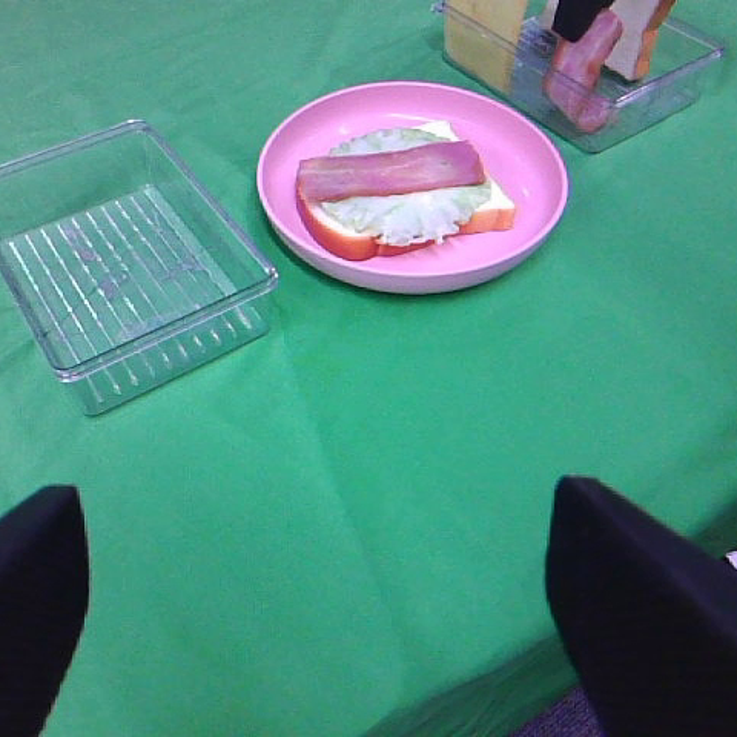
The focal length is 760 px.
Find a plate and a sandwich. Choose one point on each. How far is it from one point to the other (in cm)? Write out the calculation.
Plate: pixel (521, 157), depth ≈ 54.9 cm
Sandwich: pixel (395, 191), depth ≈ 50.7 cm
Offset in the image plane ≈ 10.0 cm
Depth offset = 54.9 - 50.7 = 4.2 cm
Distance = sqrt(offset in the image plane^2 + depth offset^2) = sqrt(10.0^2 + 4.2^2) = 10.8 cm
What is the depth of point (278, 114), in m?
0.620
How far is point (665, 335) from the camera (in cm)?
46.2
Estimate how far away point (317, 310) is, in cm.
47.8
